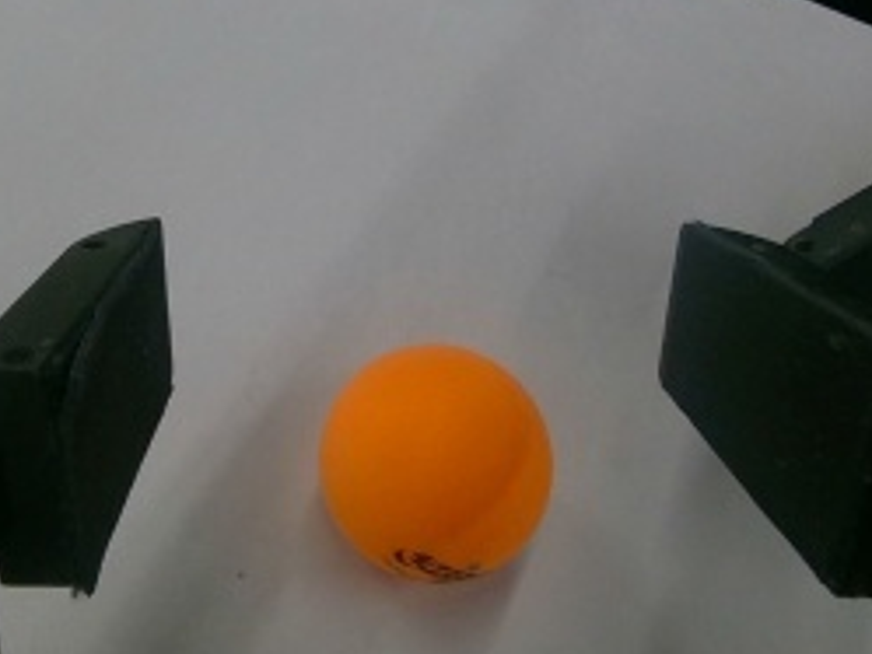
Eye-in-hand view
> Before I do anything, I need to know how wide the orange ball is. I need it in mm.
38 mm
